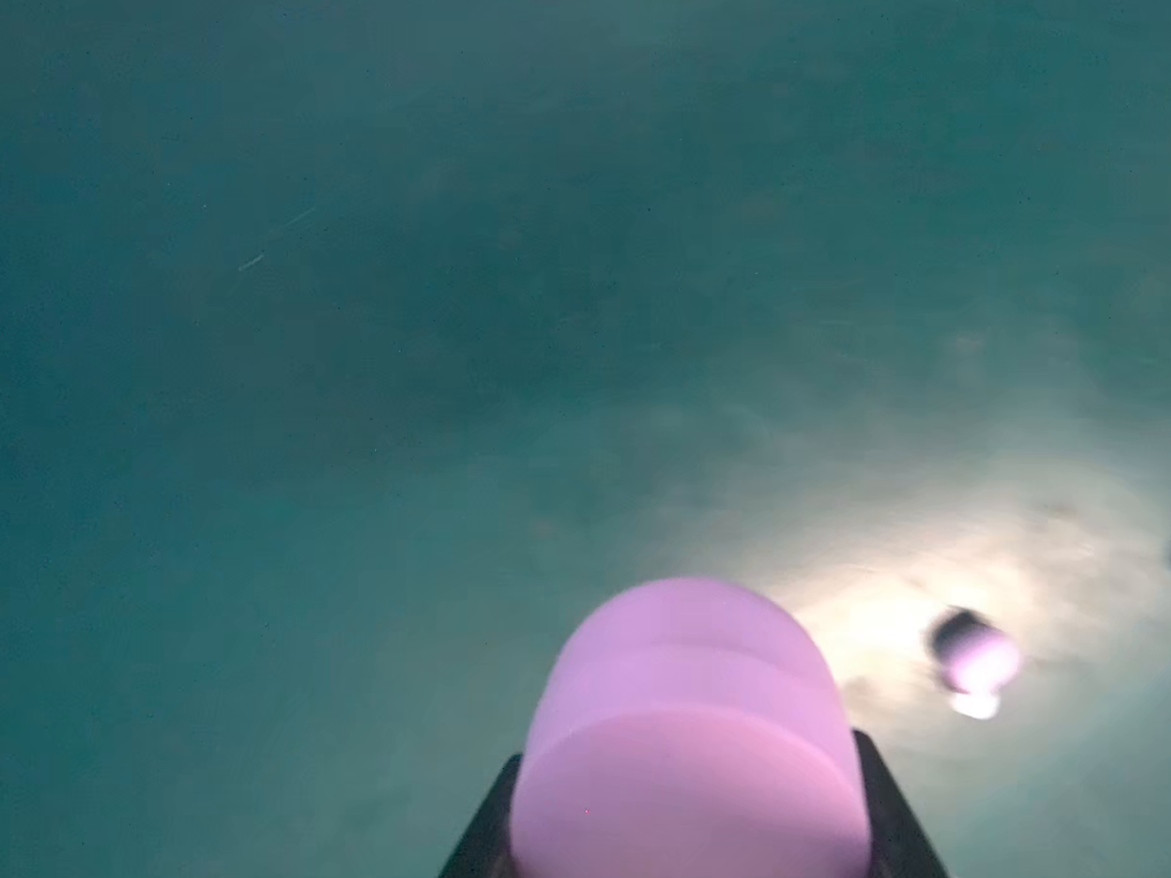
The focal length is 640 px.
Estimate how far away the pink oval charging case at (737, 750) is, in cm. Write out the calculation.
True size ≈ 3.7 cm
Edge pixels: (526, 750), (855, 750)
Size in the image = 855 - 526 = 329 px
Depth = focal length × true size / size in the image = 640 × 3.7 / 329 = 7.2 cm
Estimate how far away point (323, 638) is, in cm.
21.6
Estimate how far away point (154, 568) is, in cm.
21.4
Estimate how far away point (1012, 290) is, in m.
0.206
